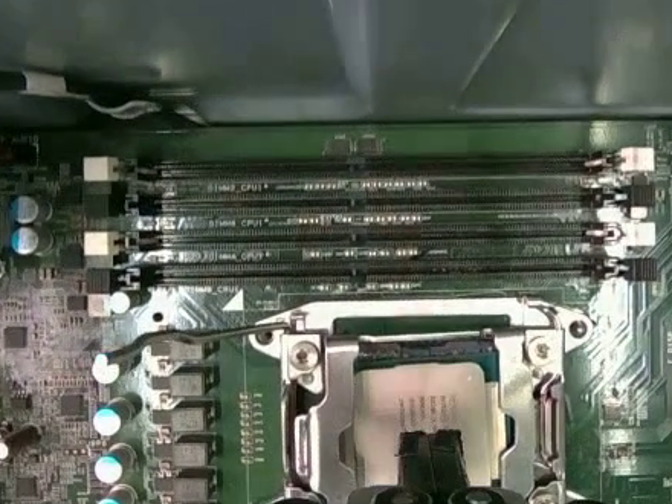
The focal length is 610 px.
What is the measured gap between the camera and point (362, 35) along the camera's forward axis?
0.344 ft

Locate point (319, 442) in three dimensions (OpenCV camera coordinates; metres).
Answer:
(-0.004, 0.052, 0.171)

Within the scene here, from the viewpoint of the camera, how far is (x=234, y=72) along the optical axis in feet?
0.45

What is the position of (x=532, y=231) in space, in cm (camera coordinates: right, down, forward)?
(5.9, -0.6, 17.7)

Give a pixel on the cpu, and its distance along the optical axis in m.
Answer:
[425, 400], 0.176 m

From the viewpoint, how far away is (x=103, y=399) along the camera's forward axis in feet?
0.63

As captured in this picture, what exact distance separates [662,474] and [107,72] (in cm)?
19.1

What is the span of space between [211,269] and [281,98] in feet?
0.19

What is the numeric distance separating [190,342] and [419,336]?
0.07m

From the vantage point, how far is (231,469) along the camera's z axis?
190 millimetres

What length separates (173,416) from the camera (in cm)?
18.3

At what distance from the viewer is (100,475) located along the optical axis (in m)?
0.18

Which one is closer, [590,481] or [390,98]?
[390,98]

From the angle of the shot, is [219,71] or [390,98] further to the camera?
[390,98]

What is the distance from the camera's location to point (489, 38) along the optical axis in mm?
103

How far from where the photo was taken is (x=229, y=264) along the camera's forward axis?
0.19 m

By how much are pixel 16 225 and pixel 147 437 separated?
0.245ft

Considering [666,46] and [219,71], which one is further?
[219,71]
